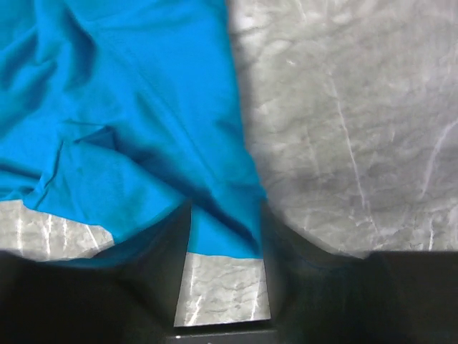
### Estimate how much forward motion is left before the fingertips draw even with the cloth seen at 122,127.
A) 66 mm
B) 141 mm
A)

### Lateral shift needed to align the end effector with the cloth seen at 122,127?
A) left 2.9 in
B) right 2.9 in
A)

